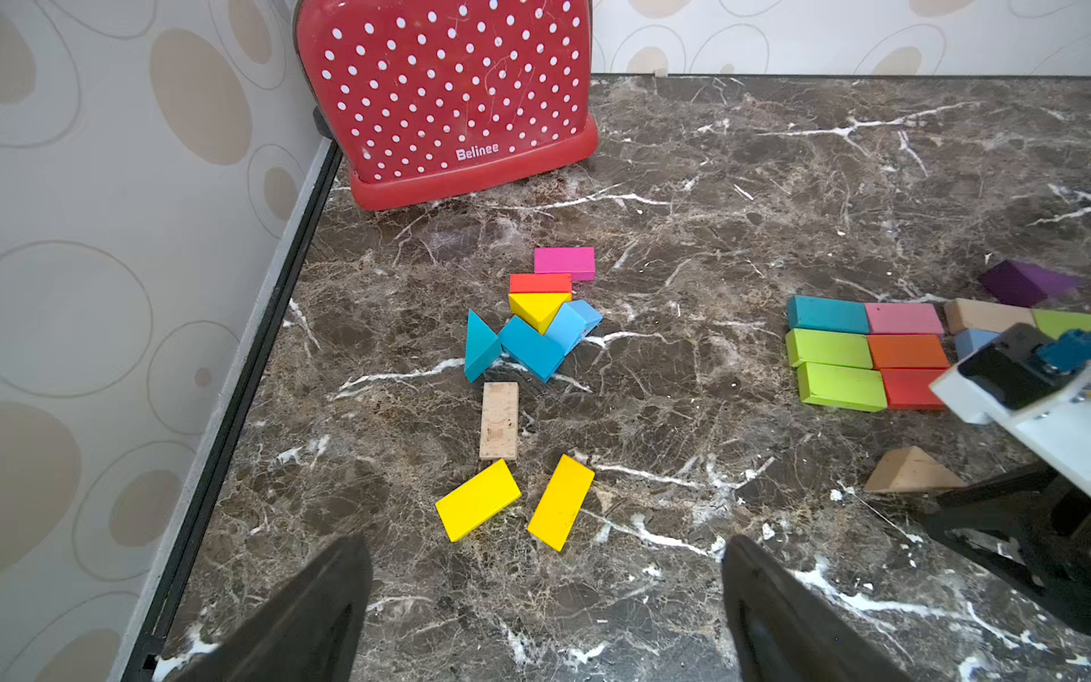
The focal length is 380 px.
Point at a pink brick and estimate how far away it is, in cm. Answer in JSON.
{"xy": [573, 261], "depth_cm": 37.8}
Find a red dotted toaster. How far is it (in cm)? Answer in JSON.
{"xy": [449, 86], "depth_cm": 33.1}
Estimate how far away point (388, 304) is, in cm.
38.3
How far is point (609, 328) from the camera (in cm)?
36.2
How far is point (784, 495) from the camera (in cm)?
29.8
